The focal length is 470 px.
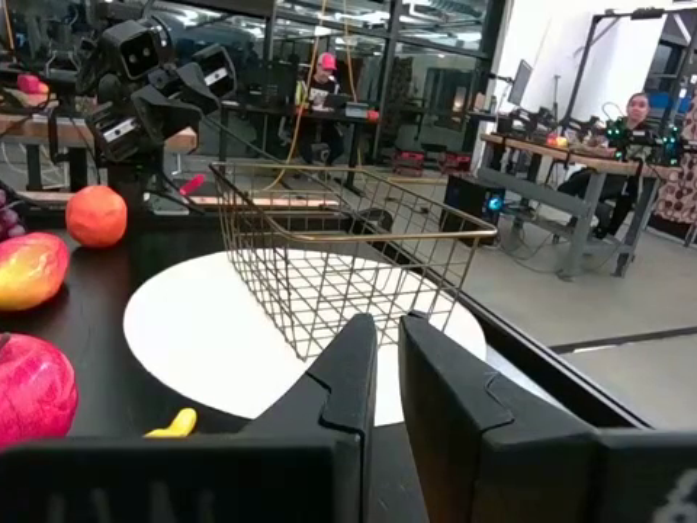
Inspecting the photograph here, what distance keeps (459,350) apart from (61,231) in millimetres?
685

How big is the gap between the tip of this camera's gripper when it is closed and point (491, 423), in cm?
5.0

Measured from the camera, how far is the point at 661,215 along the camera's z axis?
438.6 centimetres

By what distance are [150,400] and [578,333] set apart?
247.1 centimetres

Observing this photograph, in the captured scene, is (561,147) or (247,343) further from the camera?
(561,147)

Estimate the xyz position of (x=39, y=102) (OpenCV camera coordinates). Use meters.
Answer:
(-1.029, -0.531, 1.562)

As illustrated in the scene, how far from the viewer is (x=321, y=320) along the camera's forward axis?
478mm

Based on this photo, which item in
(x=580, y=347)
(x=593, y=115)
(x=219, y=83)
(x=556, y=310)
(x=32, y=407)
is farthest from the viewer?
(x=593, y=115)

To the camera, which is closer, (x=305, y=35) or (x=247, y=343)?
(x=247, y=343)

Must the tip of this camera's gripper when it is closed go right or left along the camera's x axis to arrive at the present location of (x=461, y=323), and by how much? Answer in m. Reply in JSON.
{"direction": "right", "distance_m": 0.112}

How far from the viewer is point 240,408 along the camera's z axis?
1.139ft

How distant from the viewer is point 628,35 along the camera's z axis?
3606 mm

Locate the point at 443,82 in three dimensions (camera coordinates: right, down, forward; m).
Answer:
(1.050, -1.975, 5.159)

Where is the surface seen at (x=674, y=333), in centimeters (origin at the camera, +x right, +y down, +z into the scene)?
(180.3, 39.7, 257.2)

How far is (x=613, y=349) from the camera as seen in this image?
7.596 ft

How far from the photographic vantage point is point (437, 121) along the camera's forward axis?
5.263 meters

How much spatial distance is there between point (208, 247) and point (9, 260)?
9.98 inches

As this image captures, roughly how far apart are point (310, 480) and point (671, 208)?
5.238 m

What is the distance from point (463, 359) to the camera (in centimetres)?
7.9

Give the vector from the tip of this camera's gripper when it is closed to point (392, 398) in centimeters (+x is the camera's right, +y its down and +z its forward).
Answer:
(2.5, 9.4, 27.6)

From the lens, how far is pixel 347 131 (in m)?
4.426

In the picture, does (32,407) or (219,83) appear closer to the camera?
(32,407)

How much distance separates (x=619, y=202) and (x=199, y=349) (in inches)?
139.76

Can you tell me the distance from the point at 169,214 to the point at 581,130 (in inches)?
142.22

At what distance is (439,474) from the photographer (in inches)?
2.95

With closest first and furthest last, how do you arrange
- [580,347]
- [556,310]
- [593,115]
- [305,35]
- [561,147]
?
[580,347] < [556,310] < [561,147] < [593,115] < [305,35]

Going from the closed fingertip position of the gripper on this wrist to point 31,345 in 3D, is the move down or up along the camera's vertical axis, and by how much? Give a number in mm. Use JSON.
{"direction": "down", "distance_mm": 32}
